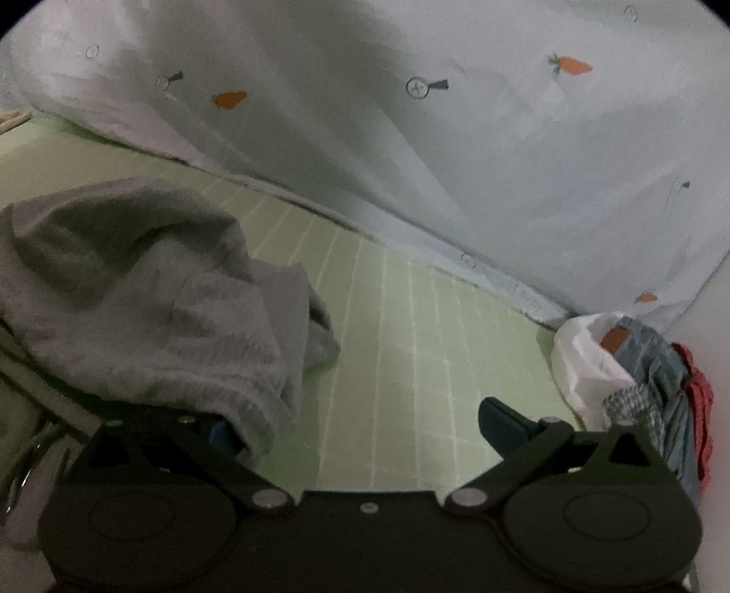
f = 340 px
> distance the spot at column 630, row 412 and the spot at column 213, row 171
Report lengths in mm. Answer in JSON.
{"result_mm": 641}
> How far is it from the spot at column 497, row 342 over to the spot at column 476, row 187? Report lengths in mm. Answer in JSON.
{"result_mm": 213}
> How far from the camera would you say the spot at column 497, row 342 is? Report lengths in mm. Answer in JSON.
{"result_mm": 437}
